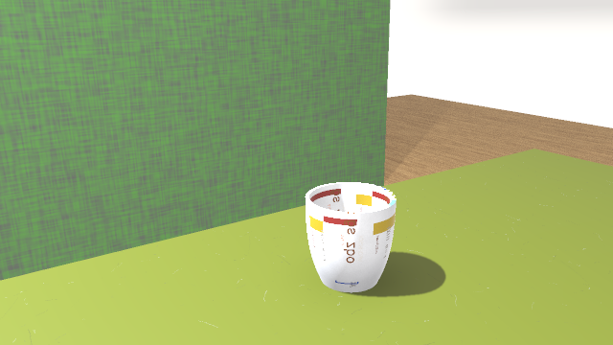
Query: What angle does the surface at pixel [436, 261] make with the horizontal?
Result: 0°.
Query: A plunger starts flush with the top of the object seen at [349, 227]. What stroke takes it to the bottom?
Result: 6.6 cm.
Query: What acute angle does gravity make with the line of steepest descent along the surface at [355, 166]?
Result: 0°.
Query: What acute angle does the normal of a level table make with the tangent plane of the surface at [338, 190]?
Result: 0°.
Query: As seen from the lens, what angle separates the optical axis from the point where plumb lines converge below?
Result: 73°.
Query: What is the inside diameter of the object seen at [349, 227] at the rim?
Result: 6.3 cm.
